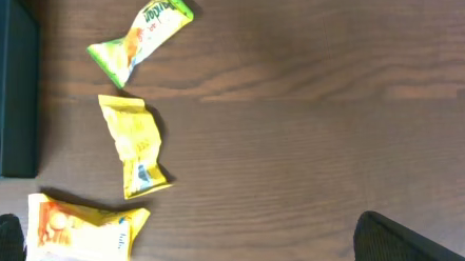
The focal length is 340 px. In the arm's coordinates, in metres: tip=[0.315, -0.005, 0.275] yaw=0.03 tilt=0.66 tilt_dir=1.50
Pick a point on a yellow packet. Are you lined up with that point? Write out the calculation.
Yellow packet: at (131, 122)
Going straight down, the gripper lands at: (164, 205)
Error right in the image ≈ -0.036 m
Error up in the image ≈ 0.084 m
Image right, in the arm's axes = (cos(yaw), sin(yaw)) = (cos(0.03), sin(0.03)) = (1.000, 0.030)
Image up, in the arm's axes = (-sin(yaw), cos(yaw)) = (-0.030, 1.000)
Move = error right × image right + error up × image up = -0.036 × (1.000, 0.030) + 0.084 × (-0.030, 1.000) = (-0.039, 0.083) m
Goal = tip + move = (0.315, -0.005) + (-0.039, 0.083) = (0.276, 0.078) m
Length of the move = √((-0.039)² + 0.083²) = 0.092 m
Lined up (within 0.02 m)? 0.092 ≥ 0.02, so no
